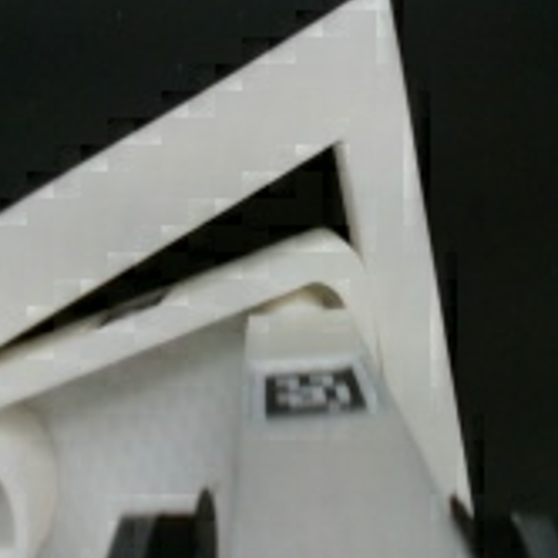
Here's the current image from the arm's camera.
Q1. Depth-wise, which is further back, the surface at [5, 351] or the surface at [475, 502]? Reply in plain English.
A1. It would be the surface at [475, 502].

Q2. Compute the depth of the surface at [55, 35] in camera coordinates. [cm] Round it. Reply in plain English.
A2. 18 cm.

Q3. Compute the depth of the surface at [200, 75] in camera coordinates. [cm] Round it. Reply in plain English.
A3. Maybe 18 cm.

